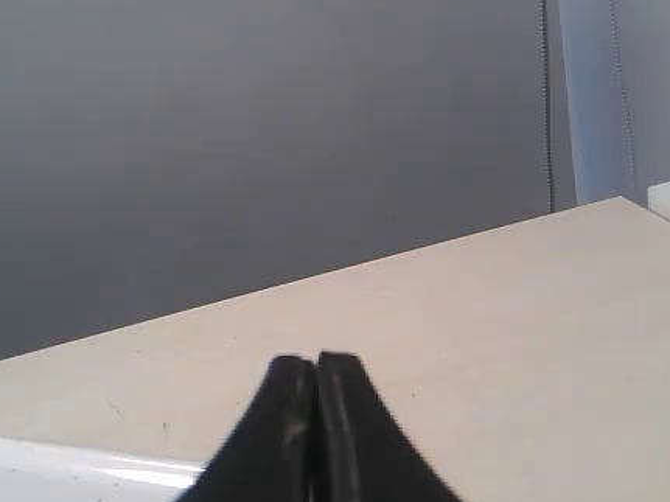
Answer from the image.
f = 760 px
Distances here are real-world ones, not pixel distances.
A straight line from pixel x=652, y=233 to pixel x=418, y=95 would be 37.7 cm long.
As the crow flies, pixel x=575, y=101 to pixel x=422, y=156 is 21.3 cm.
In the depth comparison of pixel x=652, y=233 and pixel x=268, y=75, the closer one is pixel x=652, y=233.
